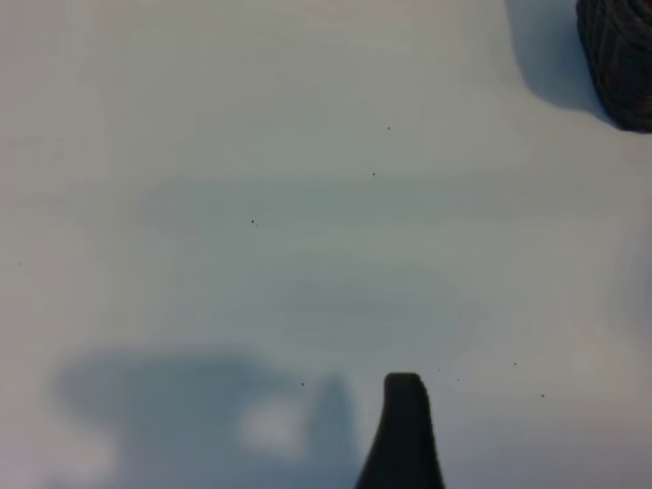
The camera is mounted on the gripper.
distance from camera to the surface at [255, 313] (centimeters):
31.0
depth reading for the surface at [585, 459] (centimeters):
27.6
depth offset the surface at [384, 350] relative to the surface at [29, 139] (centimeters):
-6.7
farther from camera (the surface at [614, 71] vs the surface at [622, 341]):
surface at [614, 71]
